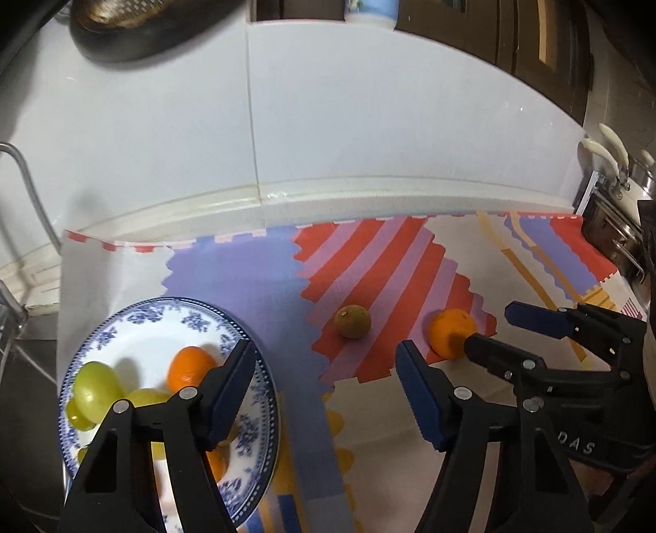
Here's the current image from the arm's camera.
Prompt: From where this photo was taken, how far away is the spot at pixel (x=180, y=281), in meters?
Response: The camera is 0.241 meters from the spot at pixel (x=180, y=281).

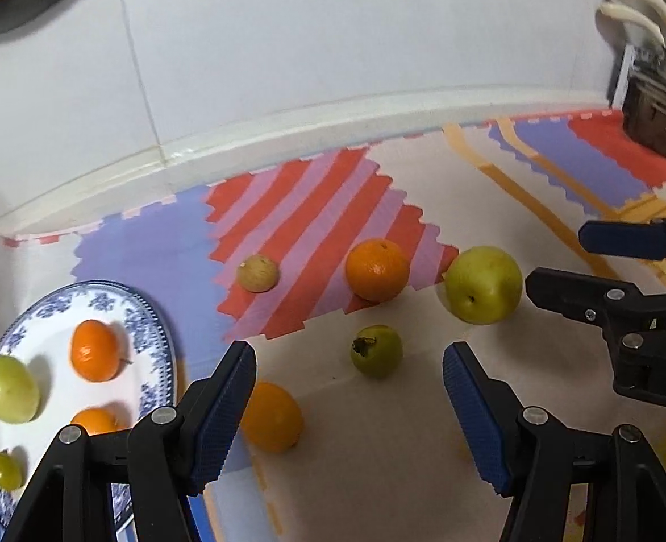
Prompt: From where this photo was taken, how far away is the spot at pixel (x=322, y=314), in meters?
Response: The camera is 0.230 meters from the spot at pixel (x=322, y=314).

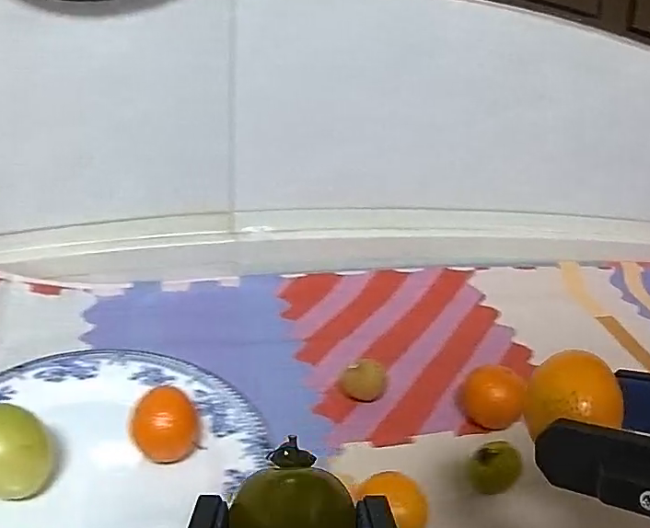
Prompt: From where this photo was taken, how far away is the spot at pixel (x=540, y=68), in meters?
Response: The camera is 0.456 meters from the spot at pixel (x=540, y=68).

